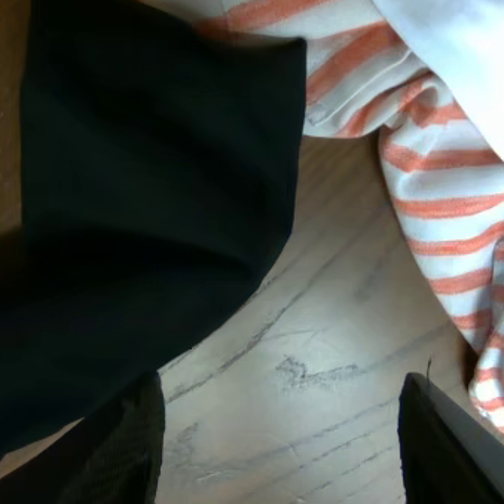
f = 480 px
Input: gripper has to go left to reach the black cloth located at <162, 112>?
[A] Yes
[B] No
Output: [A] Yes
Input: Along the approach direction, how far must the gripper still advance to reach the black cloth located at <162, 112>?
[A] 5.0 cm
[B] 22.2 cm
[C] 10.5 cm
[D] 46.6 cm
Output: [C] 10.5 cm
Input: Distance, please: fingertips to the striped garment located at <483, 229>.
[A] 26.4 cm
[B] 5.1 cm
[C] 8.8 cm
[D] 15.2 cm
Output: [D] 15.2 cm
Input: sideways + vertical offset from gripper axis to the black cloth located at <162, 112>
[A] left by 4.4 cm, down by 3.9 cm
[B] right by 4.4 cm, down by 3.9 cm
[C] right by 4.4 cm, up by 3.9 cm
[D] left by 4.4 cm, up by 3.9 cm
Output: [D] left by 4.4 cm, up by 3.9 cm
